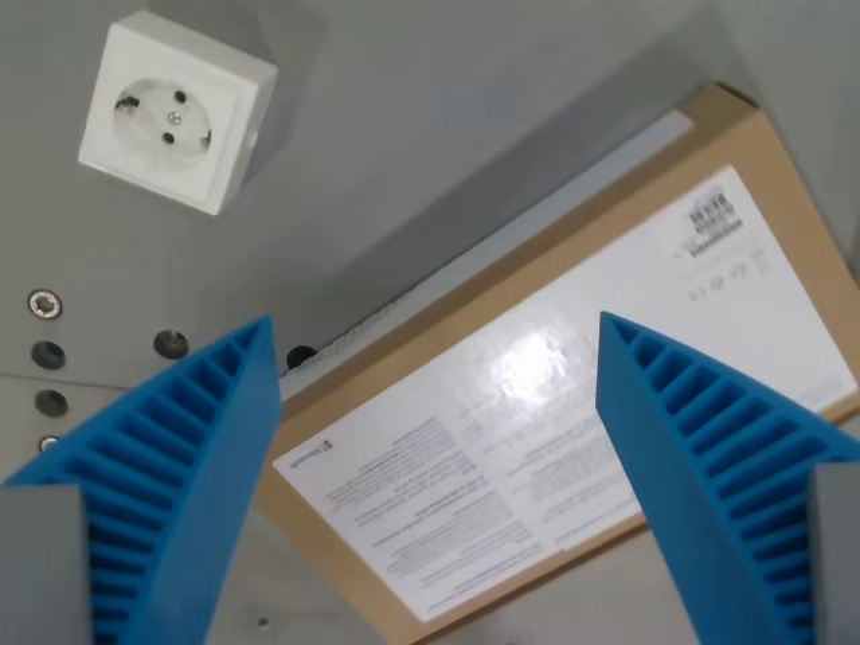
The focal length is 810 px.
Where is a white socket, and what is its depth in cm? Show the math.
Pixel: (180, 100)
Opposite edges: (144, 187), (202, 37)
Size in pixels = sqrt((202 - 144)^2 + (187 - 37)^2) = 161 px
True size ≈ 7.0 cm
Depth = focal length * true size / size in pixels = 810 * 7.0 / 161 = 35.2 cm
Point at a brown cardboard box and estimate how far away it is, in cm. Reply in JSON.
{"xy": [733, 133], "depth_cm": 33.0}
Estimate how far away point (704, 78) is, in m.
0.38
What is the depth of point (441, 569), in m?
0.42
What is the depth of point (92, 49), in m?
0.37
